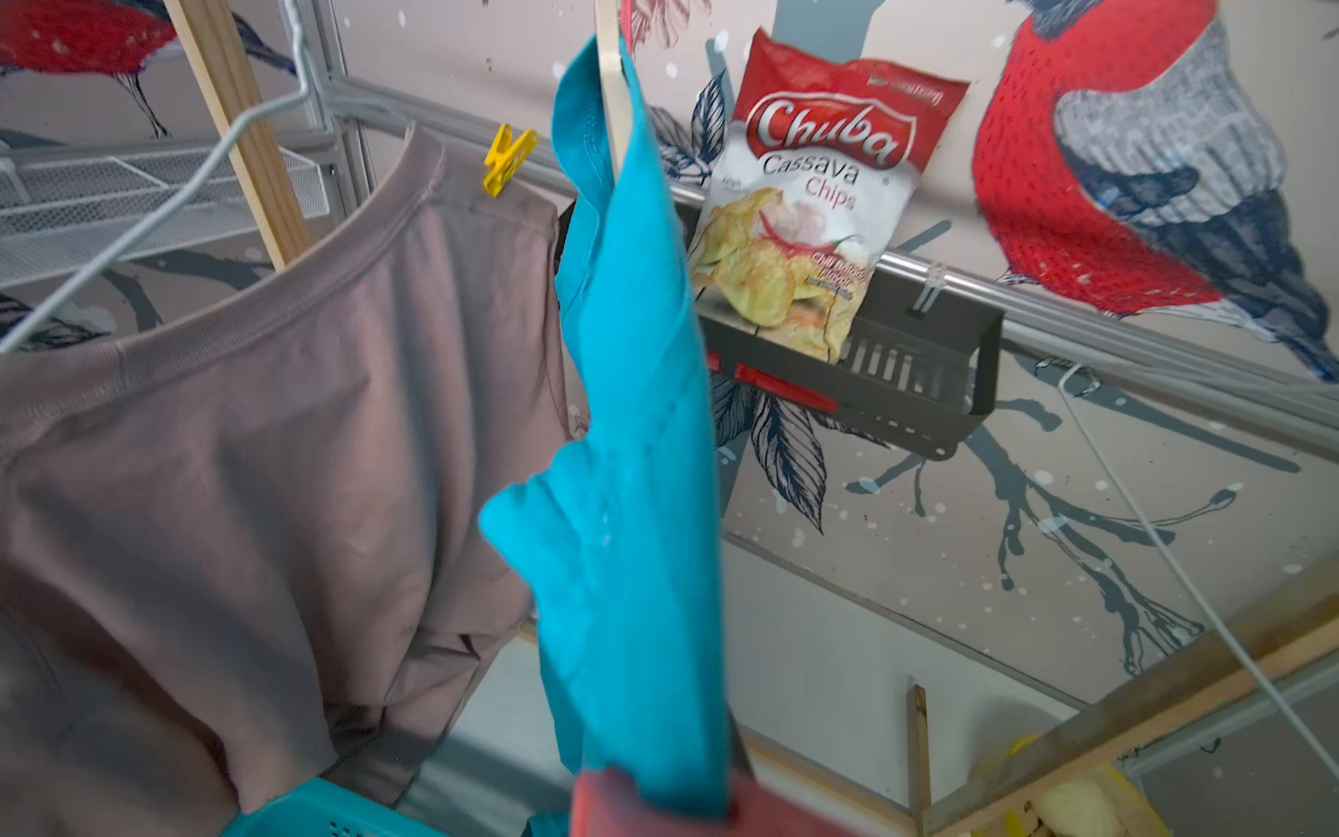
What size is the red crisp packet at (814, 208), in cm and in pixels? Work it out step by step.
Real size ≈ 24.0 cm
Edges: (774, 340), (861, 59)
Size in the image = √((861 − 774)² + (340 − 59)²) = 294 px
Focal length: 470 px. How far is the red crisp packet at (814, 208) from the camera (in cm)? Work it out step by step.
Depth = focal length × real size ÷ size in the image = 470 × 24.0 ÷ 294 = 38.4 cm
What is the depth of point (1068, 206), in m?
0.403
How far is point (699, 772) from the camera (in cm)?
6.3
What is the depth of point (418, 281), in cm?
32.4
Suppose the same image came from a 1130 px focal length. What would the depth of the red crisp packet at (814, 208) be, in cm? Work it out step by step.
Depth = focal length × real size ÷ size in the image = 1130 × 24.0 ÷ 294 = 92.2 cm
